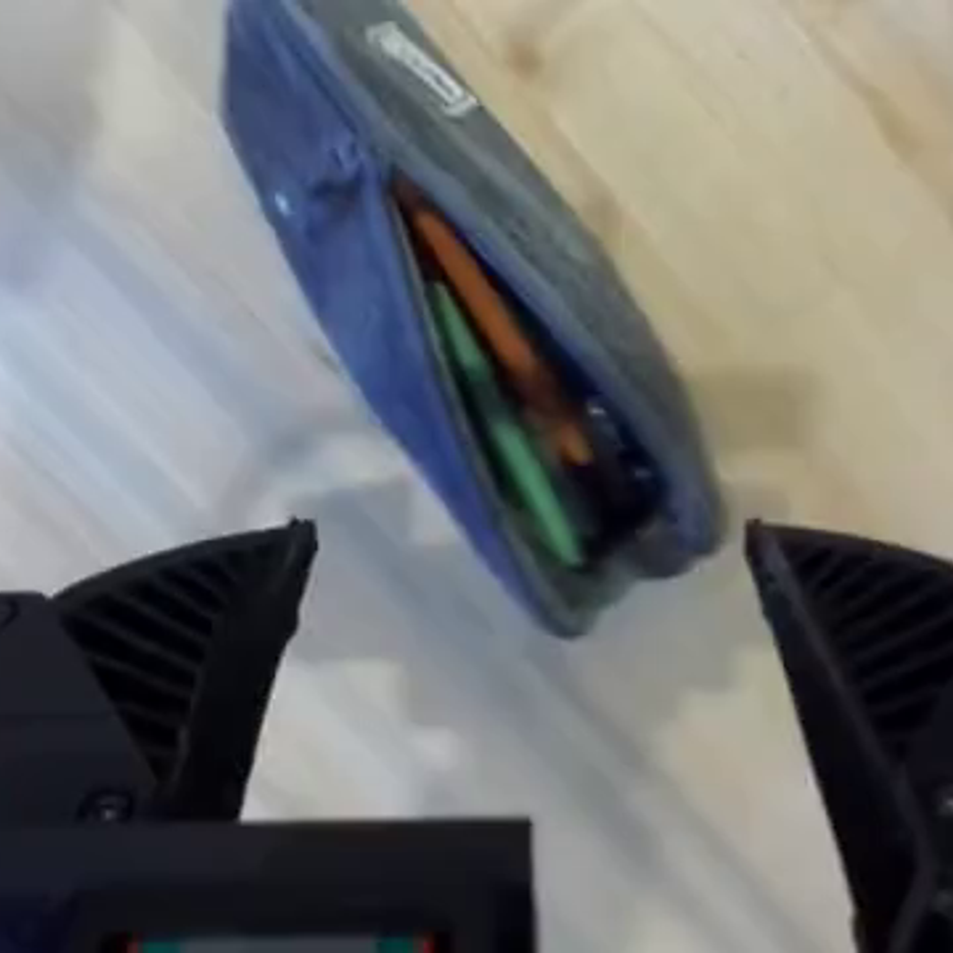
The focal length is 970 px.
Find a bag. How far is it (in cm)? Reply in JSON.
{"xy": [483, 318], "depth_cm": 29.1}
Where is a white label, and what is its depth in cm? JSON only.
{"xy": [387, 38], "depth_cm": 29.4}
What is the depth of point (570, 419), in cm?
32.6
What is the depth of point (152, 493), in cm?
35.9
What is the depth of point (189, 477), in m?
0.359
